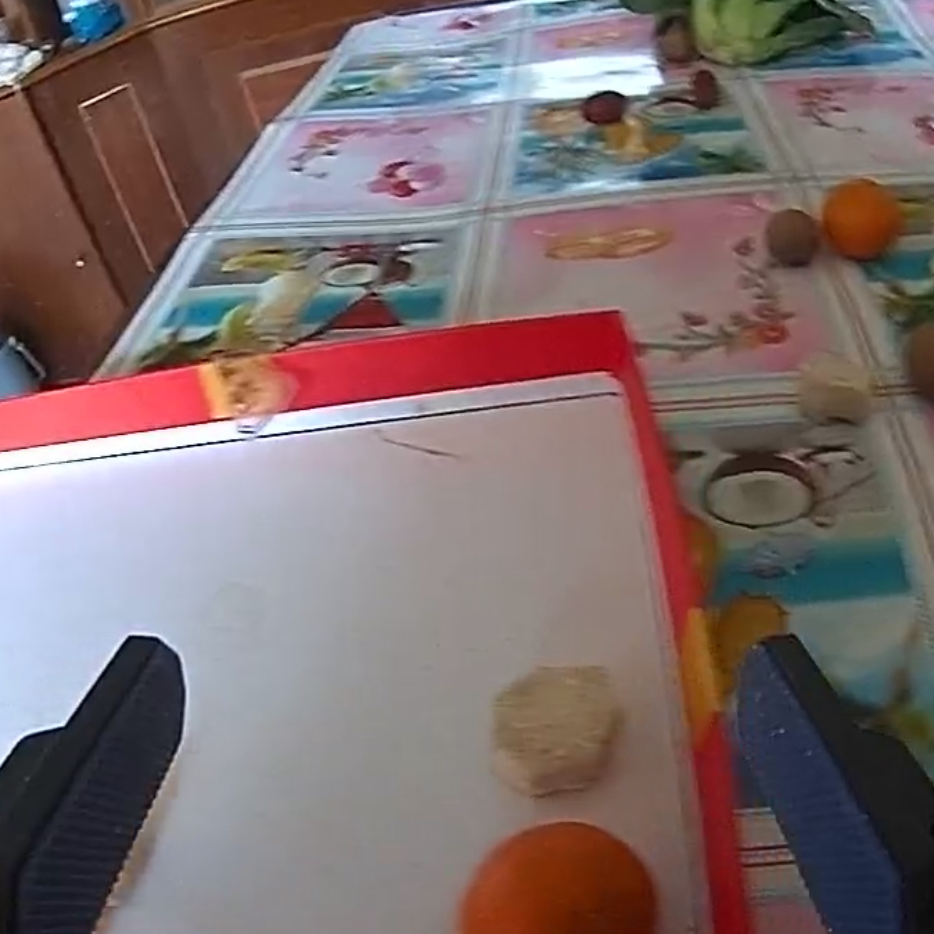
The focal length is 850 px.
> How wide does the pale chunk at pixel (557,729) measure? (Unit: m)
around 0.025 m
> What's the depth to the red tray at pixel (326,359)? (Unit: m)
around 0.258 m
> how far is it the pale chunk at pixel (557,729) to the red tray at pixel (326,359)
(Unit: m)
around 0.142 m
